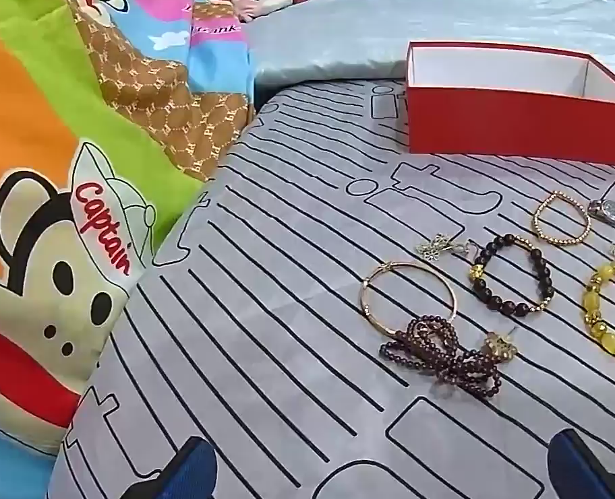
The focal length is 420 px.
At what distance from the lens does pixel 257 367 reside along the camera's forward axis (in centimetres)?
22.4

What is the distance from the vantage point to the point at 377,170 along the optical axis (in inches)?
13.77

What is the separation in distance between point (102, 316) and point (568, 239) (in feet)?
1.101

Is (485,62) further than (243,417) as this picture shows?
Yes

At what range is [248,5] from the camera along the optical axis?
0.894 m

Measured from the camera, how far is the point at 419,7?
78.0 cm

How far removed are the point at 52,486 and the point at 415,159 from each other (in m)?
0.369

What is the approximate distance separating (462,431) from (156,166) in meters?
0.372

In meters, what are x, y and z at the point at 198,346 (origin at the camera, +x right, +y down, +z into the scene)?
(-0.068, 0.057, 0.243)

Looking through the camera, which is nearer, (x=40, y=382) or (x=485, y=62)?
(x=40, y=382)

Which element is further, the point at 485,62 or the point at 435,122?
the point at 485,62

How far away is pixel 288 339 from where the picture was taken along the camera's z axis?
235 millimetres

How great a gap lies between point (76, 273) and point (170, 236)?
0.093 m

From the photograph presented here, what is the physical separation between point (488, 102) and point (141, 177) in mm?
306

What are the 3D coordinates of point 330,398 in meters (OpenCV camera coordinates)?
(0.010, 0.075, 0.200)

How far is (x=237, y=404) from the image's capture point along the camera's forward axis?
0.208 m

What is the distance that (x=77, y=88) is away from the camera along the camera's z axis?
32.2cm

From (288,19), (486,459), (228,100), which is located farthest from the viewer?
(288,19)

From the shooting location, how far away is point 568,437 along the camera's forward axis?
8.6 centimetres

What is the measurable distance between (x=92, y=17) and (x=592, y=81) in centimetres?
60.6

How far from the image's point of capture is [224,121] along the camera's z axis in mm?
517

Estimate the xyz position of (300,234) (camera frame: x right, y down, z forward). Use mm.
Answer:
(-5, -11, 300)

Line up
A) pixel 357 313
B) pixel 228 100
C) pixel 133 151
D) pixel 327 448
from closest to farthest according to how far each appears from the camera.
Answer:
pixel 327 448, pixel 357 313, pixel 133 151, pixel 228 100
